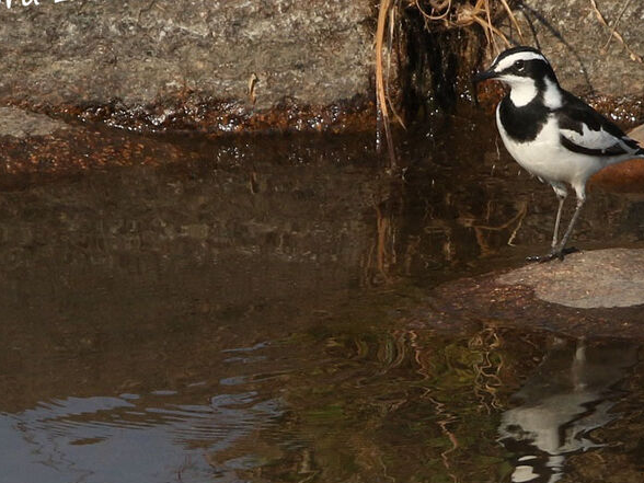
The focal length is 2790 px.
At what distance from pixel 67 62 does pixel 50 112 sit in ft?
0.91

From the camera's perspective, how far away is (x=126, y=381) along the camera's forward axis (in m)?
9.15

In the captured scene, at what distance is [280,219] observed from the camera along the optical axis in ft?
41.4

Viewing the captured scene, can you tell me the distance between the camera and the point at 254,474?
8.00m

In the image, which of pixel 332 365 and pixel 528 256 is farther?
pixel 528 256

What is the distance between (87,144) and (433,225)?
7.34 ft

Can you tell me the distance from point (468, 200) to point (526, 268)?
220 cm

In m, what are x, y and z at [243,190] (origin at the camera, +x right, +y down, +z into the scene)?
(-0.37, -0.25, 13.35)

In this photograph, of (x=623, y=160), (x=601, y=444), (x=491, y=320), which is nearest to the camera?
(x=601, y=444)

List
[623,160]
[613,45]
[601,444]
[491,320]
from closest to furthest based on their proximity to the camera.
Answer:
[601,444], [491,320], [623,160], [613,45]

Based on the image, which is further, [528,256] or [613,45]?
[613,45]

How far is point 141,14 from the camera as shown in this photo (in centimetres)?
1468

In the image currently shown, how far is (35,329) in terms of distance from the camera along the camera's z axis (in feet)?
32.6

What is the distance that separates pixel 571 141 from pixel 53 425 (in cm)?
342

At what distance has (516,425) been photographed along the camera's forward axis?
8599 mm

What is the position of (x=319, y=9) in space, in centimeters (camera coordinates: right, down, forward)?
(-1, -124, 1490)

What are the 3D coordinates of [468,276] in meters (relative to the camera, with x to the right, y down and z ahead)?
(0.59, 0.14, 11.19)

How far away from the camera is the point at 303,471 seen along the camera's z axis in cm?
801

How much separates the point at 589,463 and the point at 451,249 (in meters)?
3.96

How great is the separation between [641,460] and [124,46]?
711 centimetres

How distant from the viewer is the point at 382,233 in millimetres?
12311

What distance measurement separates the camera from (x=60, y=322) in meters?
10.1

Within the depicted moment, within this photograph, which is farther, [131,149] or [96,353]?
[131,149]
